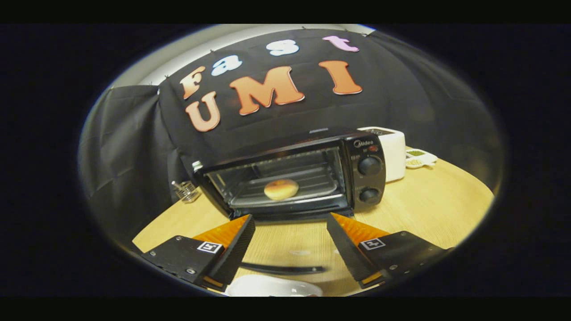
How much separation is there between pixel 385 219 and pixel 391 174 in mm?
148

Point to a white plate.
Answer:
(272, 287)

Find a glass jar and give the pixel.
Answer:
(186, 191)

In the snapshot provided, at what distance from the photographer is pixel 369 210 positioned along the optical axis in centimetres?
23.2

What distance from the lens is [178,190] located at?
495 mm

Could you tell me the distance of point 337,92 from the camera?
0.64 metres

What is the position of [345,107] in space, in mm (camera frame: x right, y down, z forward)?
(298, -359, 671)

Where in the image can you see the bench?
(428, 209)

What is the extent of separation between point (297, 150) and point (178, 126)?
107.0 centimetres

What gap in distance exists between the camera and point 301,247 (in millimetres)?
203

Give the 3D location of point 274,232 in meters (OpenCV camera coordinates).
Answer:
(-0.029, 0.147, 0.255)

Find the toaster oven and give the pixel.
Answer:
(290, 178)

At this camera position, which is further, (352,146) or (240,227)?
(352,146)

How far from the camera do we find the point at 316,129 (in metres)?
0.74

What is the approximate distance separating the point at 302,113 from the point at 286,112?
8.3 centimetres

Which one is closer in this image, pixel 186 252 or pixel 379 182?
pixel 186 252

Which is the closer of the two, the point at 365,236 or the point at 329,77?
the point at 365,236

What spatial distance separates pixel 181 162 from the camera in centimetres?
89.5

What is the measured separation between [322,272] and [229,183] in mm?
281

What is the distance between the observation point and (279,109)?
0.72m

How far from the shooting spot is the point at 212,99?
723 mm

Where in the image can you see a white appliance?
[392, 154]
